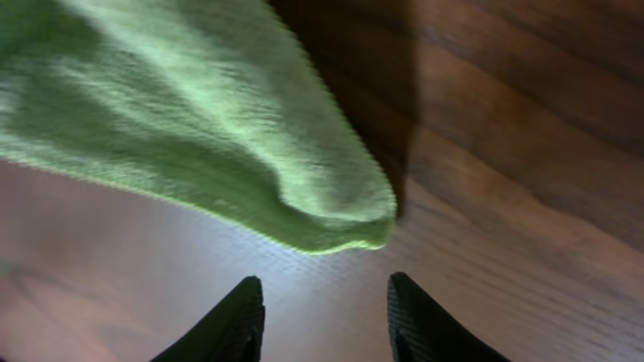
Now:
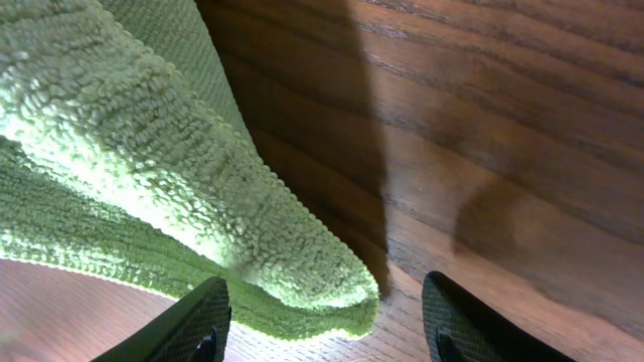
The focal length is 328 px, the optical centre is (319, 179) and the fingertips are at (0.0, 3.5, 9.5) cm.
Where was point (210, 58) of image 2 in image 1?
out of view
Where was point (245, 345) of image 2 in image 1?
[258, 258]
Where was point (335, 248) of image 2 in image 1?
[368, 164]
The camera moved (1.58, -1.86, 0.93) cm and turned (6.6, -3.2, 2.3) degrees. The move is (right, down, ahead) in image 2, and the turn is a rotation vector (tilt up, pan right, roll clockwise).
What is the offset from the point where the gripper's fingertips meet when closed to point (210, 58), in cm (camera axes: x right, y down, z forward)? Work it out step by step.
In image 1: out of view, so can't triangulate
Estimated depth ~ 10.6 cm
Right of the camera = (x - centre x) * depth / focal length = (210 - 319) * 10.6 / 328 = -3.5 cm
Down from the camera = (y - centre y) * depth / focal length = (58 - 179) * 10.6 / 328 = -3.9 cm
Offset = (right, down, depth) - fingertips = (-3.5, -3.9, 10.6) - (0.0, 3.5, 9.5) = (-3.5, -7.4, 1.1) cm
Would closing now pinch that exact spot? no
